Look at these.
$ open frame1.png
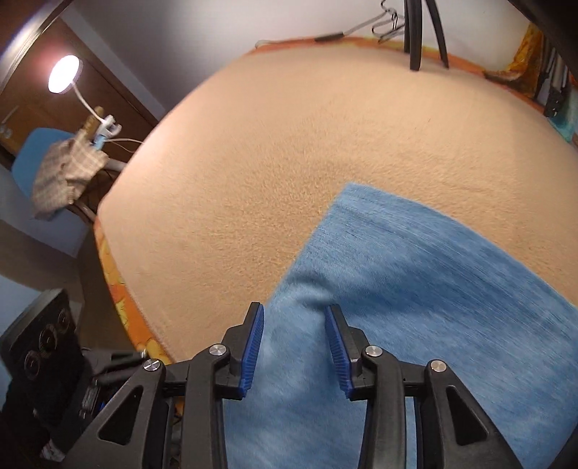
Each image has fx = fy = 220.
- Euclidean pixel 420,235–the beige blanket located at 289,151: 0.141 m
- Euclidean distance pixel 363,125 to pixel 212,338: 0.229 m
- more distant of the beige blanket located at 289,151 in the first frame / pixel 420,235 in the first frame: the beige blanket located at 289,151 in the first frame
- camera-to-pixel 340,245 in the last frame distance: 0.143 m
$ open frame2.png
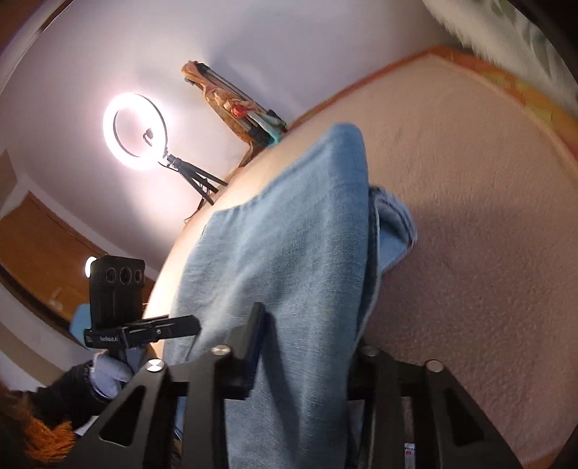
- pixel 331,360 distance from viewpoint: 0.077 m
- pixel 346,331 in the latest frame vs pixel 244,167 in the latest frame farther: pixel 244,167 in the latest frame
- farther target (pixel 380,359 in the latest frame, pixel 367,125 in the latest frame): pixel 367,125 in the latest frame
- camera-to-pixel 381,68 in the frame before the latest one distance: 0.208 m
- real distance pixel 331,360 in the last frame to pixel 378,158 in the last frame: 0.197 m
